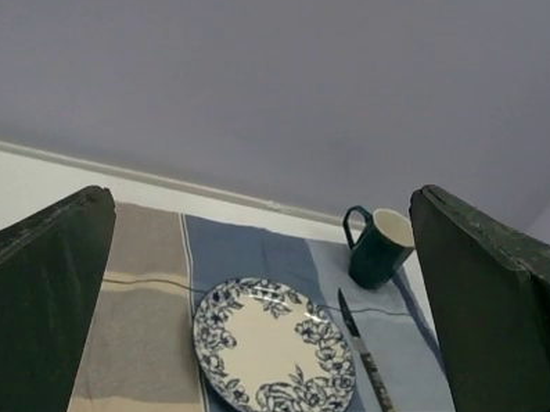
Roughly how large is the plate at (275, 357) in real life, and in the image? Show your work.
Actual size ≈ 21.4 cm
Edges: (203, 298), (343, 411)
Size in pixels = √((343 - 203)² + (411 - 298)²) = 180 px
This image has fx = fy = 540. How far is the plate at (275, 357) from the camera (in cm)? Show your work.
Depth = focal length × actual size / size in pixels = 540 × 21.4 / 180 = 64.2 cm
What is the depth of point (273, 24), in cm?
78.2
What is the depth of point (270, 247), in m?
0.83
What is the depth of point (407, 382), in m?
0.72
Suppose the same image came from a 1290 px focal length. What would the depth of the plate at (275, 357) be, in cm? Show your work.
Depth = focal length × actual size / size in pixels = 1290 × 21.4 / 180 = 153.4 cm
